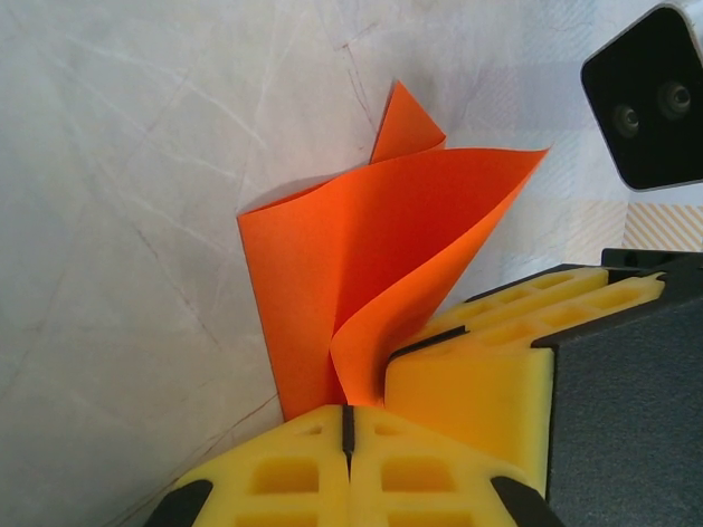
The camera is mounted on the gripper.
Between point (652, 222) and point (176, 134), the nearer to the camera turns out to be point (176, 134).
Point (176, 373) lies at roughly 6.4 centimetres from the camera.
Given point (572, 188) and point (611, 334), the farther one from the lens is point (572, 188).
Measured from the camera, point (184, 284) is 6.3 centimetres away.
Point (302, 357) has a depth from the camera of 8.5 centimetres.
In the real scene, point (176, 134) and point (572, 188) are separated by 25.0 centimetres, point to point.
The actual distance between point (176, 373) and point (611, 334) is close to 7.3 centimetres.
